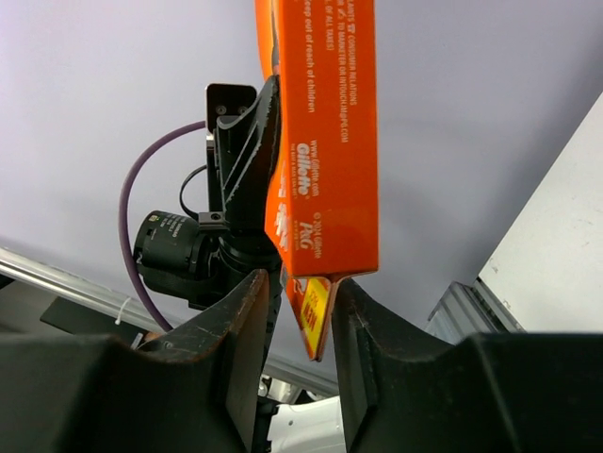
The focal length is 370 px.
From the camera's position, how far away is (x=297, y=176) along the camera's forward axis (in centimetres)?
9.1

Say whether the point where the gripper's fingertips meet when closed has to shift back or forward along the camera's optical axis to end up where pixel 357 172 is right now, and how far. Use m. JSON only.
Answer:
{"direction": "back", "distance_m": 0.057}

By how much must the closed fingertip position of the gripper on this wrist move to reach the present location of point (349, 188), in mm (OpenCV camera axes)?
(15, -28, -57)

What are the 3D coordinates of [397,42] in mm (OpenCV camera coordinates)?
(142, -264, 535)

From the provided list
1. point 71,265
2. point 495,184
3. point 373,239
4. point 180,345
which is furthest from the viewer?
point 71,265

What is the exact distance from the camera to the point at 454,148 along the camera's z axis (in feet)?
1.91

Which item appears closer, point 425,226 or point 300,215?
point 300,215

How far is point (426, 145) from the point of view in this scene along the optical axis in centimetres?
58.3

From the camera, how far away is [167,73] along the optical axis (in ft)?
1.84

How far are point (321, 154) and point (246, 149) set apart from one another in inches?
4.25

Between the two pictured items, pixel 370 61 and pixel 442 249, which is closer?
pixel 370 61

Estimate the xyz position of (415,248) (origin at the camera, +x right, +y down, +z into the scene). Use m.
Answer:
(0.201, 0.041, 0.644)

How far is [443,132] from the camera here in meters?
0.57

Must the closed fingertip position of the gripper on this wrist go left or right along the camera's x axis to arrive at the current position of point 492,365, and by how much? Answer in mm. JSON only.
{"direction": "right", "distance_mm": 19}

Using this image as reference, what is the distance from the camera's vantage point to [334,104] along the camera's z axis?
90 millimetres

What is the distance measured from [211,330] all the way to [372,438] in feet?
0.13

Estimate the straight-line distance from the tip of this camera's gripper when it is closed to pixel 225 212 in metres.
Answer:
0.09

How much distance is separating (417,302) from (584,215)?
0.31 m

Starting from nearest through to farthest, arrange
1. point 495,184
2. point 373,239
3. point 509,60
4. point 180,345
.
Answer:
point 180,345 → point 373,239 → point 509,60 → point 495,184

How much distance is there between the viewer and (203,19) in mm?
535

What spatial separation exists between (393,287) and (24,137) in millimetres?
677

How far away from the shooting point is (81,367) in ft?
0.10

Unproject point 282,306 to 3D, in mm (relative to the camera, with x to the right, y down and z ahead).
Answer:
(-32, 150, 688)

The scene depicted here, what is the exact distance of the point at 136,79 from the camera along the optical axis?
565mm

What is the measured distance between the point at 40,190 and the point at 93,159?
0.385 ft

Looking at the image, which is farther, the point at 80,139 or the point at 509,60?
the point at 80,139

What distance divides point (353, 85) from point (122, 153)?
1.968 ft
